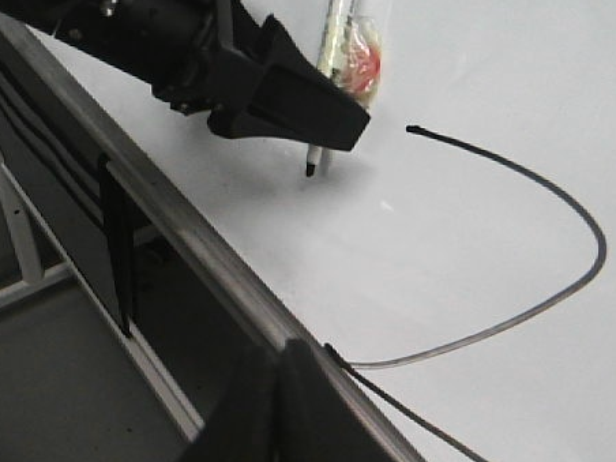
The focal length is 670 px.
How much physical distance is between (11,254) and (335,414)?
49.46 inches

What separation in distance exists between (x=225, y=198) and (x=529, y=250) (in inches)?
6.97

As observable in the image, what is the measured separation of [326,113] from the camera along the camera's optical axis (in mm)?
296

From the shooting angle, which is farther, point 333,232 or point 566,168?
point 333,232

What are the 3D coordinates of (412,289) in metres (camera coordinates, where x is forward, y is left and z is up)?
(0.328, -0.051, -0.028)

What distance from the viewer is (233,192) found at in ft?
1.29

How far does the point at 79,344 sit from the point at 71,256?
15.73 inches

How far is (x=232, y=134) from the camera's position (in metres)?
0.29

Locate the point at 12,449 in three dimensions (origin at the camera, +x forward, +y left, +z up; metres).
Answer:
(1.133, 0.501, -0.370)

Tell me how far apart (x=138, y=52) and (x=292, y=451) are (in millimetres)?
214

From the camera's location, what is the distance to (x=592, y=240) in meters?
0.29

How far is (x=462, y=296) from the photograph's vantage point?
1.034 feet

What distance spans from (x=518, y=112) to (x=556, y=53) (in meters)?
0.03

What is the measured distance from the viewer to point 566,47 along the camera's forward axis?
1.006ft

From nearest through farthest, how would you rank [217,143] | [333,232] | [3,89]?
[333,232] → [217,143] → [3,89]

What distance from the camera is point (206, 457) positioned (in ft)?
0.26

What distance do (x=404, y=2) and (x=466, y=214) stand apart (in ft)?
0.40

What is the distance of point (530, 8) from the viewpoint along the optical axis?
1.042 feet

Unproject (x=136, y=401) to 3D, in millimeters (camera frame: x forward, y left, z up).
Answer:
(1179, 302, -300)

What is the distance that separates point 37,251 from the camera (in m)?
1.22

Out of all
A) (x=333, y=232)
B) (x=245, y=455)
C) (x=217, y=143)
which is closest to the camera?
(x=245, y=455)

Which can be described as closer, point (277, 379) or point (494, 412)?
point (277, 379)

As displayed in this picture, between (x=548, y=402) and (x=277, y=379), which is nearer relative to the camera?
(x=277, y=379)
